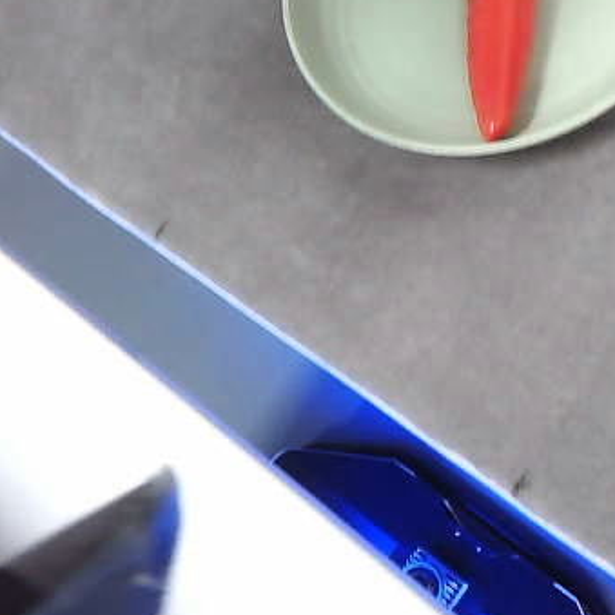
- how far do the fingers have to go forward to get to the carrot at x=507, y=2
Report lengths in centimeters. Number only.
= 28.0
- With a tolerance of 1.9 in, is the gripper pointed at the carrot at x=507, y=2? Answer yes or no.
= no
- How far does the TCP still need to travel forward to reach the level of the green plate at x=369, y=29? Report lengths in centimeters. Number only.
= 31.7
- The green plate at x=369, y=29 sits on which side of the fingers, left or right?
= left
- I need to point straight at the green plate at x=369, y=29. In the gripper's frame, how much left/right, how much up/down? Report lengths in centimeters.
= left 2.3, then up 6.7
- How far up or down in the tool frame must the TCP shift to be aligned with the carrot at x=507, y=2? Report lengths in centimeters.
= up 7.8
